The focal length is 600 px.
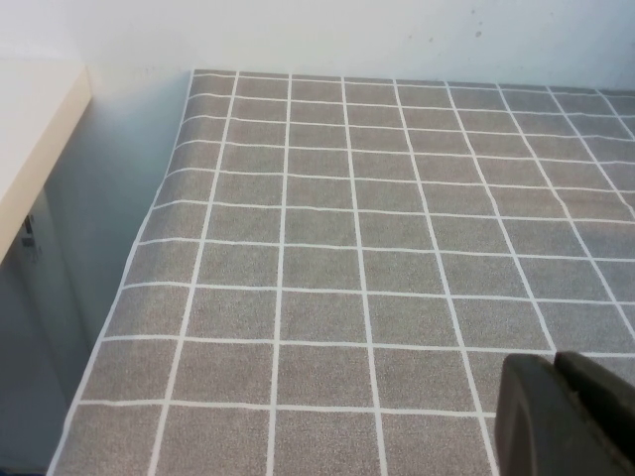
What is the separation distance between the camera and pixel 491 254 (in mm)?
382

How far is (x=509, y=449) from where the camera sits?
4.10 inches

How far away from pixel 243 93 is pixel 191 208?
0.583ft

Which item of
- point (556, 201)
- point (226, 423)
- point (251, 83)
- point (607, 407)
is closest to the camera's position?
point (607, 407)

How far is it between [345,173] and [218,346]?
0.18m

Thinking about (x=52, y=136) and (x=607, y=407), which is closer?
(x=607, y=407)

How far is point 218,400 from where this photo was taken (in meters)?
0.29

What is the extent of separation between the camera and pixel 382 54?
57.2 centimetres

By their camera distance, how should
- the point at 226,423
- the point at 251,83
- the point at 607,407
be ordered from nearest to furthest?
the point at 607,407 < the point at 226,423 < the point at 251,83

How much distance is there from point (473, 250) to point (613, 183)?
0.466 feet

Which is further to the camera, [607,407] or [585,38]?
[585,38]

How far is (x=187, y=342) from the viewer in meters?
0.32

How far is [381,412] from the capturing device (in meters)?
0.29

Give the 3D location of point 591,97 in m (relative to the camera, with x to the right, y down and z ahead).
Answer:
(0.261, -0.139, 0.567)

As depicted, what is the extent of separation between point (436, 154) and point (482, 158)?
36mm

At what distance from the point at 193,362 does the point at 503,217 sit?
229 mm

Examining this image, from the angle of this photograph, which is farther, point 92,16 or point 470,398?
point 92,16

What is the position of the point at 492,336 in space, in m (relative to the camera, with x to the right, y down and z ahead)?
(0.098, 0.050, 0.329)

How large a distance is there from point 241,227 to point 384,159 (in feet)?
0.45

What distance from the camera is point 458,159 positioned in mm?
467

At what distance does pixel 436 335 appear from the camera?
328 mm

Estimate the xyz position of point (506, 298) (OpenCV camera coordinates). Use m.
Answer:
(0.113, 0.031, 0.351)

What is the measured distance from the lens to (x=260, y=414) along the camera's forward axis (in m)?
0.28
